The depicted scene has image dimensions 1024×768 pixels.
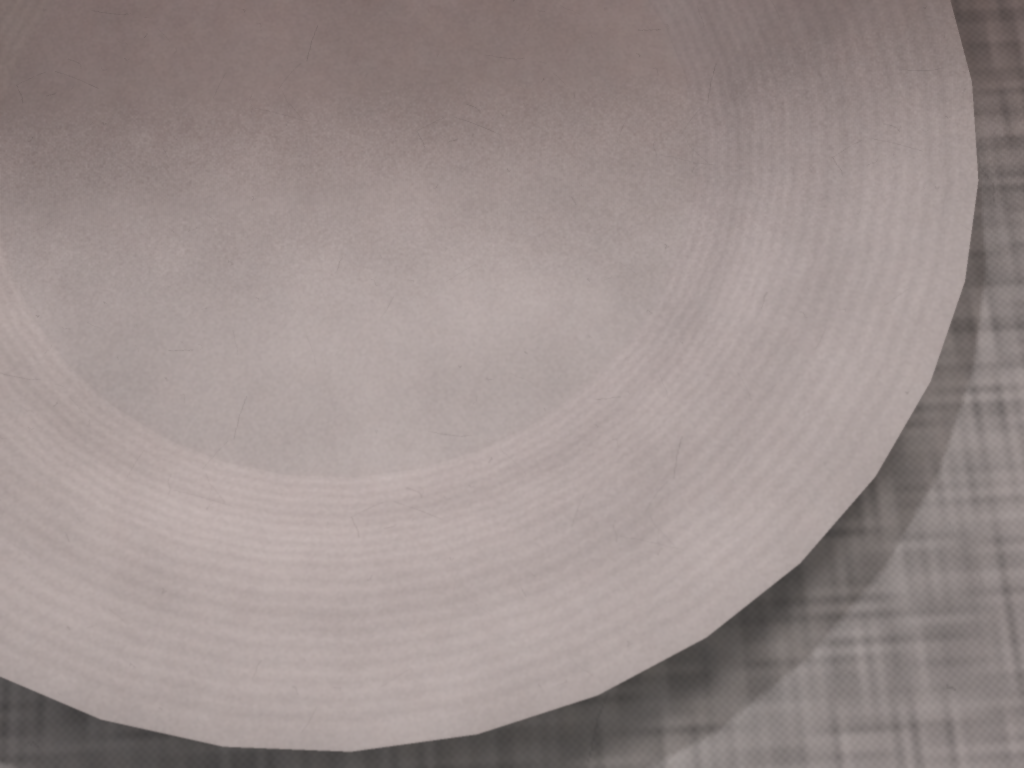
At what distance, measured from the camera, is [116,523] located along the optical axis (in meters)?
0.273

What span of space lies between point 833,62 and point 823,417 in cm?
6.8

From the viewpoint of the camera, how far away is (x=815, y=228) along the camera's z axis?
11.45 inches

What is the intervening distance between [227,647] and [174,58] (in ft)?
0.369

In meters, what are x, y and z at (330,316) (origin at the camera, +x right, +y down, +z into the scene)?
(-0.031, -0.012, 0.292)

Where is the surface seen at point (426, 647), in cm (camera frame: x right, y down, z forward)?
(-1.3, 4.1, 26.3)

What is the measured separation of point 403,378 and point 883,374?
80 mm

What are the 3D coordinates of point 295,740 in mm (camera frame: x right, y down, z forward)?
(-33, 54, 255)

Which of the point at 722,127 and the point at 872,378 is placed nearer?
the point at 872,378

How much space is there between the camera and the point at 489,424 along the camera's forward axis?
0.938ft

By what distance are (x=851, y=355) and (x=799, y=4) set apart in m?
0.069

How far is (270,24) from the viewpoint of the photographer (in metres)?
0.313

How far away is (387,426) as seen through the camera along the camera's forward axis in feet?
0.937

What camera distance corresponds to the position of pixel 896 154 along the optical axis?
0.293m

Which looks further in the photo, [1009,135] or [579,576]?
[1009,135]

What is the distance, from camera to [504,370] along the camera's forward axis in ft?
0.949

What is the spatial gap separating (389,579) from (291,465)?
0.028 m

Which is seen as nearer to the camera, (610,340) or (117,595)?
(117,595)

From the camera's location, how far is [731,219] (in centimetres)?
29.6

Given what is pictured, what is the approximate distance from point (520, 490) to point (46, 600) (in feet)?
0.253

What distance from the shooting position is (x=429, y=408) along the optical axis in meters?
0.287
